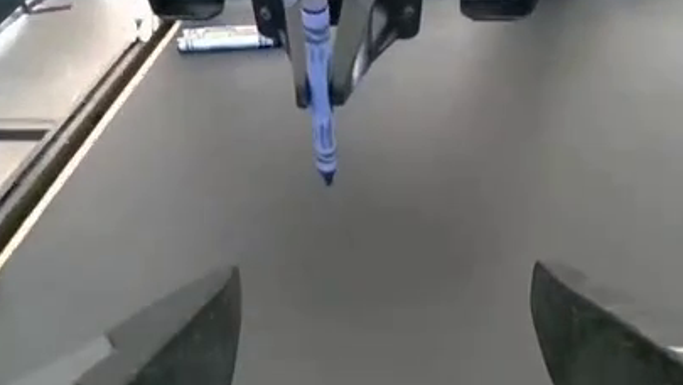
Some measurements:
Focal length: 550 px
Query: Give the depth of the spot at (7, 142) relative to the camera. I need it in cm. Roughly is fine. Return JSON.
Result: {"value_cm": 186}
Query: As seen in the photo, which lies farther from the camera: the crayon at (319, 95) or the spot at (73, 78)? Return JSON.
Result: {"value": "spot at (73, 78)"}
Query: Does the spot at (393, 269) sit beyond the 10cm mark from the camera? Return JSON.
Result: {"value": true}
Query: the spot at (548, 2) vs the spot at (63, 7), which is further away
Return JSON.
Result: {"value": "spot at (63, 7)"}
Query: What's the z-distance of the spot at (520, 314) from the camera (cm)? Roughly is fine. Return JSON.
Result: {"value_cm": 24}
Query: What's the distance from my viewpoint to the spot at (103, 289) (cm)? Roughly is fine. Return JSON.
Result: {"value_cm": 27}
